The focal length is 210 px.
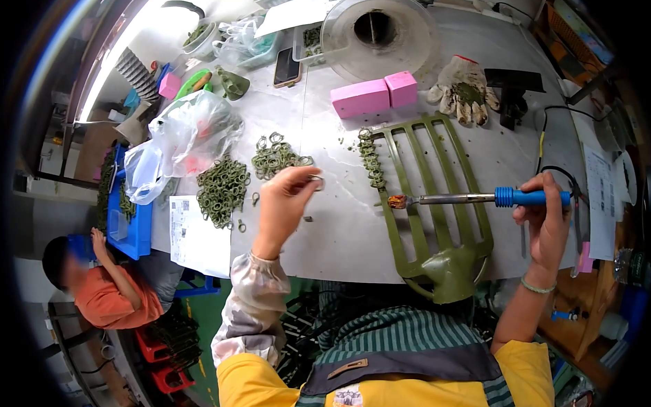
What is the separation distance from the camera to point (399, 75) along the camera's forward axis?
0.330 meters

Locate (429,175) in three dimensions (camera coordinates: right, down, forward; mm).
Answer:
(183, -52, 343)

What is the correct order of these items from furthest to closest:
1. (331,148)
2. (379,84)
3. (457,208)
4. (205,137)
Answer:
(205,137), (331,148), (379,84), (457,208)

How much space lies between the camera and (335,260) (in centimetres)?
39.2

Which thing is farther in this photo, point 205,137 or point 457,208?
point 205,137

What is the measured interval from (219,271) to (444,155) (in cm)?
55.8

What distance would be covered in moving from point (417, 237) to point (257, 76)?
0.598 metres

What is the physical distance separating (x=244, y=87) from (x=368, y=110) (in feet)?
1.240

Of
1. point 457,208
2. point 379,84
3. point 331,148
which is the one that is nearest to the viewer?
point 457,208

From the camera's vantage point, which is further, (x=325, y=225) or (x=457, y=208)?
(x=325, y=225)

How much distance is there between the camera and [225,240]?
18.86 inches

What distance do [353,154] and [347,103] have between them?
0.336 feet

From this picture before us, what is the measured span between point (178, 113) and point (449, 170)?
1.851 feet

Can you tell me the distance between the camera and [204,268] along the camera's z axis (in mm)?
475

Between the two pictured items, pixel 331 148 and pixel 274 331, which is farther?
pixel 331 148

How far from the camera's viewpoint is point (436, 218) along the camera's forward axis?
31.1 centimetres

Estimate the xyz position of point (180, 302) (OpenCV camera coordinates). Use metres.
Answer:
(-1.393, 0.908, 1.504)

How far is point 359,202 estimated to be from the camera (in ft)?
1.298

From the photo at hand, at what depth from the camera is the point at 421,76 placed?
0.351 metres

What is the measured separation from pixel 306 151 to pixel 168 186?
1.578 feet

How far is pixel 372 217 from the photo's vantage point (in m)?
0.385

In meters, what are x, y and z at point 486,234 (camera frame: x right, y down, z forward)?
(0.272, 0.049, 0.282)

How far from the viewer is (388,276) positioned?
371 millimetres
